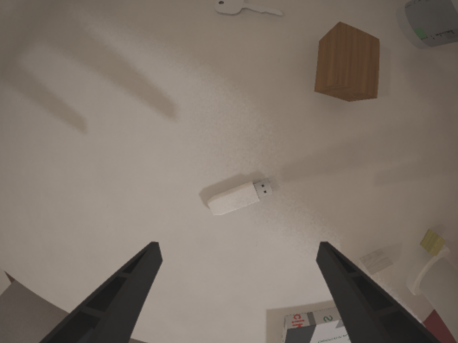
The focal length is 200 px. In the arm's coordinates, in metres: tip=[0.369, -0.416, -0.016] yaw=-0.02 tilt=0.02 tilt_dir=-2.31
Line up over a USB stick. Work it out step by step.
USB stick: pixel (239, 197)
Spot straight below the gripper: (240, 203)
Gap right in the image: about -0.001 m
Gap up in the image: about 0.005 m
Image right, in the arm's axes = (cos(yaw), sin(yaw)) = (cos(-0.02), sin(-0.02)) = (1.000, -0.020)
Image up, in the arm's axes = (-sin(yaw), cos(yaw)) = (0.020, 1.000)
Move = gap right * image right + gap up * image up = -0.001 * (1.000, -0.020) + 0.005 * (0.020, 1.000) = (-0.001, 0.005) m
New position = tip + move = (0.369, -0.416) + (-0.001, 0.005) = (0.368, -0.411) m
Length of the move = sqrt((-0.001)^2 + 0.005^2) = 0.005 m
Lined up before moving (within 0.02 m)? 0.005 < 0.02, so yes
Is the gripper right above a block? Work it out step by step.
Block: pixel (347, 64)
Spot straight below the gripper: (240, 203)
Gap right in the image: about 0.064 m
Gap up in the image: about 0.102 m
Image right, in the arm's axes = (cos(yaw), sin(yaw)) = (cos(-0.02), sin(-0.02)) = (1.000, -0.020)
Image up, in the arm's axes = (-sin(yaw), cos(yaw)) = (0.020, 1.000)
Move = gap right * image right + gap up * image up = 0.064 * (1.000, -0.020) + 0.102 * (0.020, 1.000) = (0.066, 0.101) m
New position = tip + move = (0.369, -0.416) + (0.066, 0.101) = (0.435, -0.315) m
Length of the move = sqrt(0.066^2 + 0.101^2) = 0.121 m
Lined up (within 0.02 m)? 0.121 >= 0.02, so no
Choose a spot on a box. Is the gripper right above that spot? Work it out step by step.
Box: pixel (313, 334)
Spot straight below the gripper: (240, 203)
Gap right in the image: about 0.096 m
Gap up in the image: about -0.182 m
Image right, in the arm's axes = (cos(yaw), sin(yaw)) = (cos(-0.02), sin(-0.02)) = (1.000, -0.020)
Image up, in the arm's axes = (-sin(yaw), cos(yaw)) = (0.020, 1.000)
Move = gap right * image right + gap up * image up = 0.096 * (1.000, -0.020) + (-0.182) * (0.020, 1.000) = (0.092, -0.184) m
New position = tip + move = (0.369, -0.416) + (0.092, -0.184) = (0.461, -0.600) m
Length of the move = sqrt(0.092^2 + (-0.184)^2) = 0.206 m
Lined up (within 0.02 m)? 0.206 >= 0.02, so no
